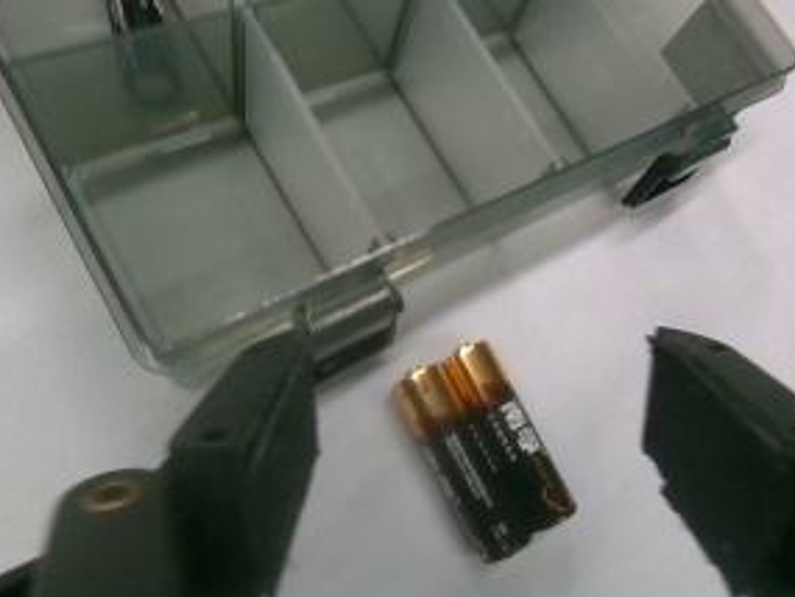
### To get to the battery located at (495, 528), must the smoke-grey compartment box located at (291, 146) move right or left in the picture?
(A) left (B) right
B

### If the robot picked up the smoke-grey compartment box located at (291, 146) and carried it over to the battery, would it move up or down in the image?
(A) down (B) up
A

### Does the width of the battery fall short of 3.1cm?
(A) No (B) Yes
B

